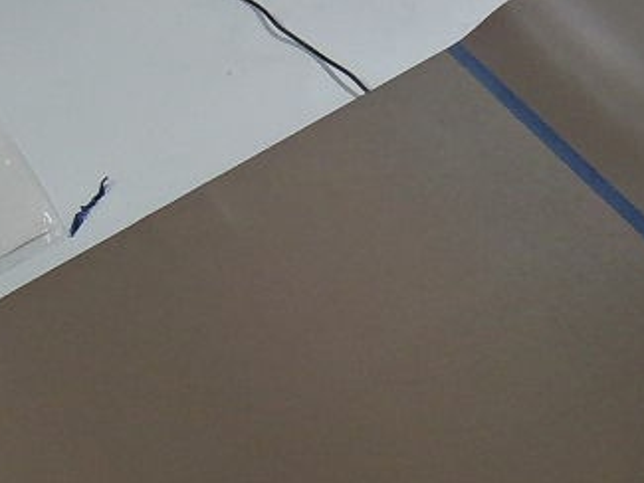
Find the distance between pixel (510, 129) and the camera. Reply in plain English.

Its depth is about 58.3 cm.

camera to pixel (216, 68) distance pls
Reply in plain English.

About 78.0 cm from the camera.

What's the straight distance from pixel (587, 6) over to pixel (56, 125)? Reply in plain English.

Around 41.7 cm, point to point.

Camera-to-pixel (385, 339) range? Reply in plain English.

Around 50.9 cm.

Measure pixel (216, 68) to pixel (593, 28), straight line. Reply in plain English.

That's roughly 30.8 cm.

